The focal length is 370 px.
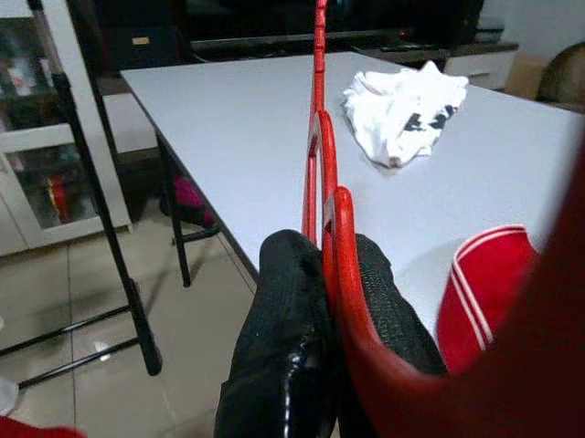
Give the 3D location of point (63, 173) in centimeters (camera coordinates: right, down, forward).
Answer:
(-78.3, -13.8, 126.8)

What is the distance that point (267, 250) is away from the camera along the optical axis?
84 millimetres

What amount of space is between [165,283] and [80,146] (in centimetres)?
58.7

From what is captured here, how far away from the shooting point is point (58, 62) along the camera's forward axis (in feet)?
2.346

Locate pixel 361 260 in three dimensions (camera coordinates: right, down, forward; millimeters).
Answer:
(14, 9, 73)

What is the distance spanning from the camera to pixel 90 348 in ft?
3.413

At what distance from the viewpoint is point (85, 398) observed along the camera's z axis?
0.918 metres

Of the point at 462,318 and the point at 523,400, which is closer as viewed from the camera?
the point at 523,400

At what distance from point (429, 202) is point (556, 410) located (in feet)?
1.118

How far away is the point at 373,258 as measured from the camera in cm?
7.5

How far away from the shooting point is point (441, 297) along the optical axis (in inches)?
9.85

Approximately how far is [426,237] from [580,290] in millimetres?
281

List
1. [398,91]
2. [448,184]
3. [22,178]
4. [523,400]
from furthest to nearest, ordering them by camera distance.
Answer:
[22,178]
[398,91]
[448,184]
[523,400]

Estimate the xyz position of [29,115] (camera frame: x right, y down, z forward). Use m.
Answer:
(-0.816, -0.308, 1.153)

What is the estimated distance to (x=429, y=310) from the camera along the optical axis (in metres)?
0.243

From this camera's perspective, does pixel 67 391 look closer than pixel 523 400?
No

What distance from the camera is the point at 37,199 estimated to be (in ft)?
4.171

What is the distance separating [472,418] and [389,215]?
0.306 meters

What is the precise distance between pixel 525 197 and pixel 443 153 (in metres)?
0.120

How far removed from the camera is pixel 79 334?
1.079 metres

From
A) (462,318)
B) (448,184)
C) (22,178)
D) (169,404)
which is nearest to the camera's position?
(462,318)

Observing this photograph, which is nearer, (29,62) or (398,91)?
(398,91)
